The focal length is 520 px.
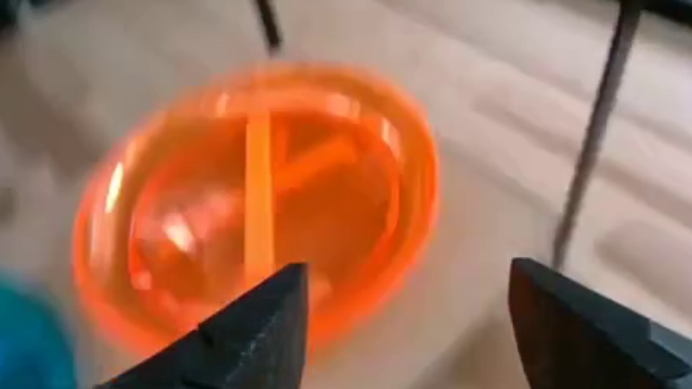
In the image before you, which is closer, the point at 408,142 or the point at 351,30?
the point at 408,142

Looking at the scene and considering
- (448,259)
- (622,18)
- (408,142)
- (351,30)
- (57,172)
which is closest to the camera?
(622,18)

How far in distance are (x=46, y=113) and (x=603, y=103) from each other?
1.256 feet

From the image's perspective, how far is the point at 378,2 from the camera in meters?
0.408

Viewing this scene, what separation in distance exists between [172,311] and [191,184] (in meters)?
0.067

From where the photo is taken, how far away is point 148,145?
0.254 m

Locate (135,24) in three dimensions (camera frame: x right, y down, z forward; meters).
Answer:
(-0.181, -0.147, 0.452)

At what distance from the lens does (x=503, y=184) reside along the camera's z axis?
0.711 feet

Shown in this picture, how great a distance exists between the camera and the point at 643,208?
0.251 meters

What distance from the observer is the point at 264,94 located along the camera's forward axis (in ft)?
0.882

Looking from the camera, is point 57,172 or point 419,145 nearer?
point 419,145

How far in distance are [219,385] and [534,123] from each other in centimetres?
27.7

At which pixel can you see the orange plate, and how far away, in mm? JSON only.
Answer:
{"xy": [256, 202], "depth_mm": 230}

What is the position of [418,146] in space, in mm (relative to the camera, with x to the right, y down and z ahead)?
(31, -20, 218)

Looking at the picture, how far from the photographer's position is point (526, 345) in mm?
95

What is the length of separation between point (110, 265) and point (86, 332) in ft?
0.089

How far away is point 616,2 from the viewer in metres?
0.356

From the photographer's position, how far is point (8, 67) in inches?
17.38
